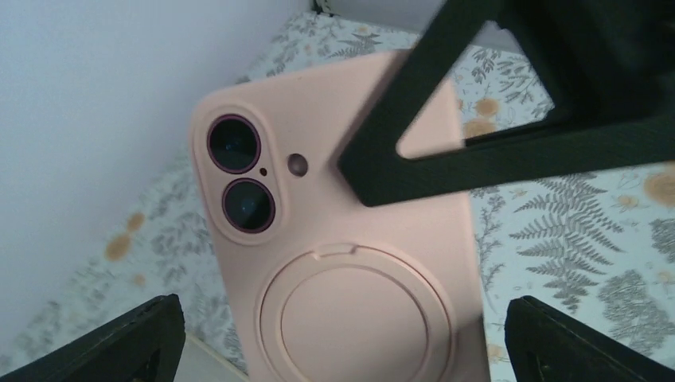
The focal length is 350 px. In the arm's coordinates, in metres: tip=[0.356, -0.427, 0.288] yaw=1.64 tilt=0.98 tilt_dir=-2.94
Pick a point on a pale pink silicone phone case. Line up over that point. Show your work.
Pale pink silicone phone case: pixel (351, 231)
Spot straight below the gripper: (345, 314)
Offset right in the picture ≈ 0.004 m
Offset up in the picture ≈ 0.018 m
Picture right, in the arm's axes = (cos(yaw), sin(yaw)) = (cos(1.64), sin(1.64)) = (-0.069, 0.998)
Picture up, in the arm's axes = (-sin(yaw), cos(yaw)) = (-0.998, -0.069)
Move = offset right × picture right + offset up × picture up = 0.004 × (-0.069, 0.998) + 0.018 × (-0.998, -0.069) = (-0.018, 0.003) m
Goal = tip + move = (0.356, -0.427) + (-0.018, 0.003) = (0.338, -0.424) m
Distance to move = √((-0.018)² + 0.003²) = 0.018 m
Already lined up (within 0.02 m)? 0.018 < 0.02, so yes
